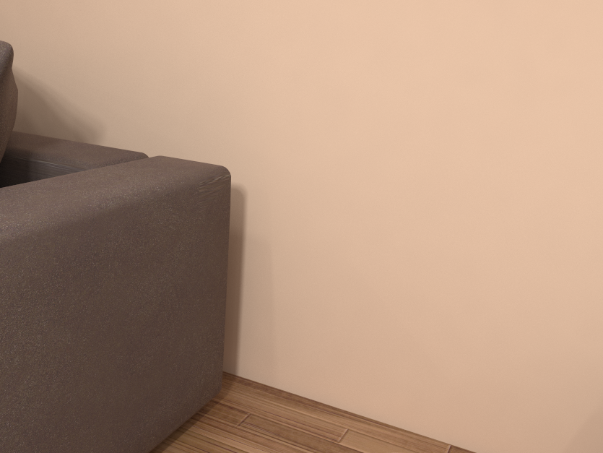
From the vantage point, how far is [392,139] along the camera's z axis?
1.75 metres

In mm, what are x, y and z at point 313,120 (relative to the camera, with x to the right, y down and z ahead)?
(33, -303, 1833)

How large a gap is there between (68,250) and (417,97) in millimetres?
973

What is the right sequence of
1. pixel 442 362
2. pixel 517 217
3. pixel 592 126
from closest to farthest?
pixel 592 126 → pixel 517 217 → pixel 442 362

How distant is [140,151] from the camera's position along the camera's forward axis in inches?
83.3

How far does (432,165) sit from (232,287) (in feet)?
2.52

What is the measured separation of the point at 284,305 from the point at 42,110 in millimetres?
1125

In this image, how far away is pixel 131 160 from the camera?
5.80ft

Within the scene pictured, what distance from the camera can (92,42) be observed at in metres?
2.10

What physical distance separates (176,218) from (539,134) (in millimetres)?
908

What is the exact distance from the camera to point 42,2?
84.7 inches

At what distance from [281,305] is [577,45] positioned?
109cm

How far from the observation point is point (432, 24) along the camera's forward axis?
1639mm

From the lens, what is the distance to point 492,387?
179cm

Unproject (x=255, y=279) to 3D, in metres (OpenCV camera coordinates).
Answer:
(-0.15, 0.17, 2.04)

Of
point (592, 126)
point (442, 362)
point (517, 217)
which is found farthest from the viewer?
point (442, 362)

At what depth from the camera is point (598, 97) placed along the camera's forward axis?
4.99 ft

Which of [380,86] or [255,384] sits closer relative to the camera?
[380,86]

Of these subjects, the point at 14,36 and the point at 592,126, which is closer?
the point at 592,126

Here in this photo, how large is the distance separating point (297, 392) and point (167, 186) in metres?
0.91

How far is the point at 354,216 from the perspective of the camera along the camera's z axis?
1.85 m

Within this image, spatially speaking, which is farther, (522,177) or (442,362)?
(442,362)

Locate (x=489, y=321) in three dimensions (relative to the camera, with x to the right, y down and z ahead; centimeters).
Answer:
(51, 26, 175)
